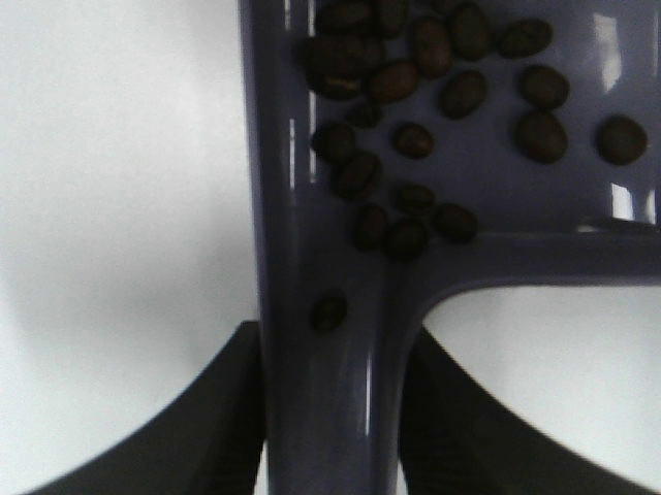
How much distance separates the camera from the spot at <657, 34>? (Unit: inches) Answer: 4.4 in
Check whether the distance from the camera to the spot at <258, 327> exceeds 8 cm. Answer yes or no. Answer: yes
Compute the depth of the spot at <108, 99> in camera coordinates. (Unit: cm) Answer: 10.9 cm
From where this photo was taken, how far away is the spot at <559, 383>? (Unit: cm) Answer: 13.1 cm
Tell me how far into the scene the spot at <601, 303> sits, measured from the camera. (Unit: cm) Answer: 12.4 cm
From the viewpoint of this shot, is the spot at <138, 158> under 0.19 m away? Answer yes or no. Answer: yes
